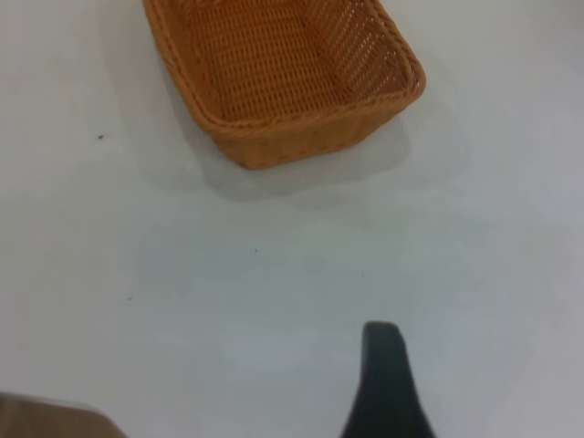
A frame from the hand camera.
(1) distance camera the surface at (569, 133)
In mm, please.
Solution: 548 mm
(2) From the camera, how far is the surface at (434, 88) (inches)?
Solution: 22.4 in
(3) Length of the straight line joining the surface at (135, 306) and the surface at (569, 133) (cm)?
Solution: 43.8 cm
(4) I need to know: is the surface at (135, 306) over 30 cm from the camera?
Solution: yes
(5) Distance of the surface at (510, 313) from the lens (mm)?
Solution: 451 mm
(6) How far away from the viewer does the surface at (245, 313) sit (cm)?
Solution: 43.8 cm
